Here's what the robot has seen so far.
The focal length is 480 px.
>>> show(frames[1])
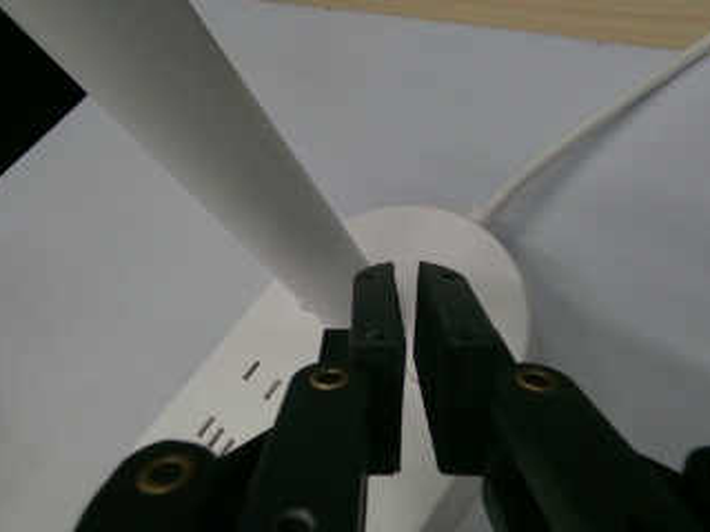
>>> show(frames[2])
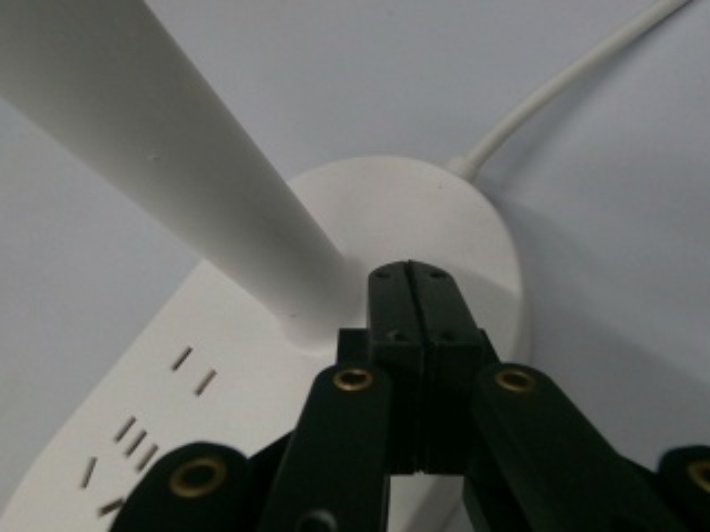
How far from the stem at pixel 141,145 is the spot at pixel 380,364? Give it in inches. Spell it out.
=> two inches
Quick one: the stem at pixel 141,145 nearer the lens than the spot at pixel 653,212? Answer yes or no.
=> yes
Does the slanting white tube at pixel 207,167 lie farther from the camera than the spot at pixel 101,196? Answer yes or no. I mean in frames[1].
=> no
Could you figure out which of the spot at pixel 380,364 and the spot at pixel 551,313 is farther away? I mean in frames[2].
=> the spot at pixel 551,313
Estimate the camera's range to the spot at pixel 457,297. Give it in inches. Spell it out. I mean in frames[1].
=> three inches
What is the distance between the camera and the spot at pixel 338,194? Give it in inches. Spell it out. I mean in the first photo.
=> ten inches
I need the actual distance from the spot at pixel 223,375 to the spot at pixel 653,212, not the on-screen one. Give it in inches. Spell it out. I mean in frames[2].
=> five inches
